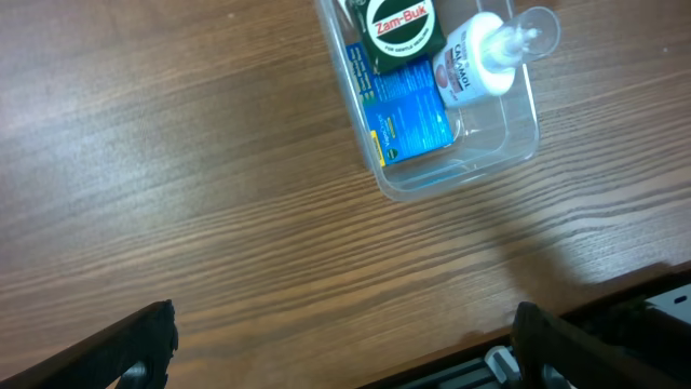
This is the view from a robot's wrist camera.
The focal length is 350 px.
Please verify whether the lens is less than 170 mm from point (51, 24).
no
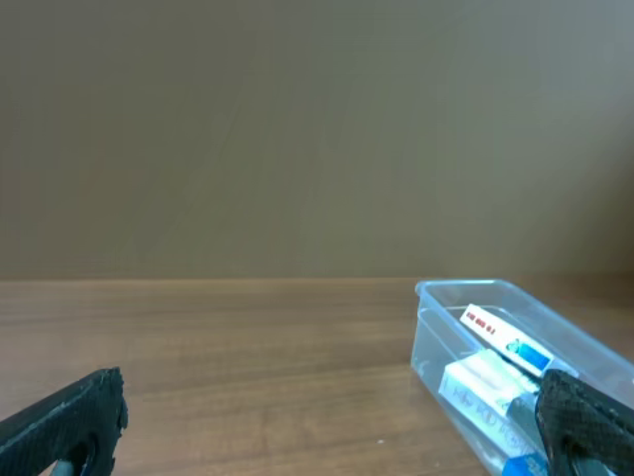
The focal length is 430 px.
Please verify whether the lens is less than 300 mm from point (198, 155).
no
